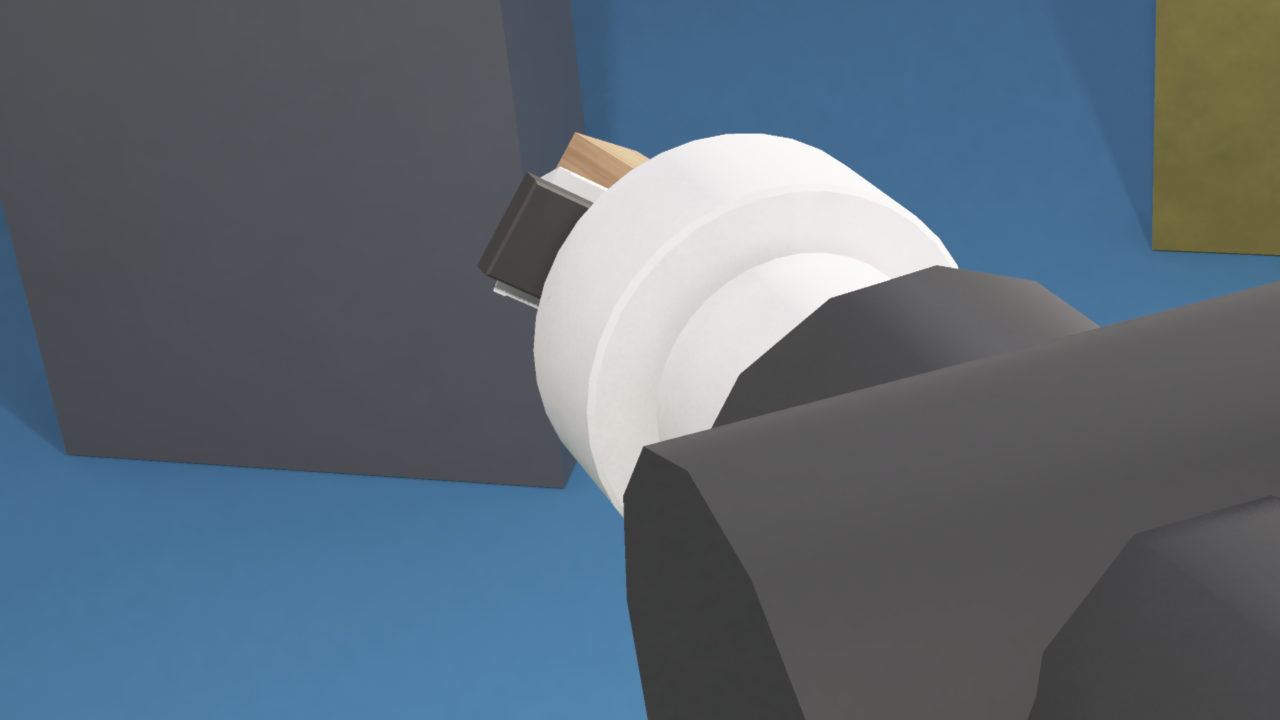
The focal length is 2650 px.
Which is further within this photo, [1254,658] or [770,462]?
[770,462]

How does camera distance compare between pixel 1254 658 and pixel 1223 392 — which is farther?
pixel 1223 392

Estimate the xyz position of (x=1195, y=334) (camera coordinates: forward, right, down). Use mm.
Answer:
(338, 71, -3)

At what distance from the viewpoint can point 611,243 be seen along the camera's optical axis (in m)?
0.453

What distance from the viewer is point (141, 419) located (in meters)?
2.245

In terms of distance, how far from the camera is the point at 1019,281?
1.321 ft

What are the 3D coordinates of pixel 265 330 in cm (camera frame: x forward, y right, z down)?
(216.0, -30.5, -2.4)

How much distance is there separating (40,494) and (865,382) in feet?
6.408

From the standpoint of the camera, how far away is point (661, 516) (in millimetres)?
344

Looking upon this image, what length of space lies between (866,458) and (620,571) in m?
1.772

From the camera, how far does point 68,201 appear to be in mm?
2133

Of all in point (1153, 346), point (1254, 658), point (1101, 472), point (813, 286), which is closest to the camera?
point (1254, 658)

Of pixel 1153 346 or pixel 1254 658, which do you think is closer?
pixel 1254 658

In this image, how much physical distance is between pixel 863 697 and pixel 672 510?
0.159 feet

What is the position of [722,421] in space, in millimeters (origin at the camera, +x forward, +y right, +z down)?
(393, 12, 9)

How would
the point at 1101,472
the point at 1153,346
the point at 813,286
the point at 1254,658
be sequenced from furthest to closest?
the point at 813,286
the point at 1153,346
the point at 1101,472
the point at 1254,658

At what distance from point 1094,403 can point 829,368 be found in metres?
0.062

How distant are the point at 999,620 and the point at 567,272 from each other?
0.173m

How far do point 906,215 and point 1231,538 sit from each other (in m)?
0.159

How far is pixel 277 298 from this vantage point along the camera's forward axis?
7.016 ft

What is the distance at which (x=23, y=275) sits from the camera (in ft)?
7.175

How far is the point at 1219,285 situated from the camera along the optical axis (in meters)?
2.350

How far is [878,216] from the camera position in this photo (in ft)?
1.479
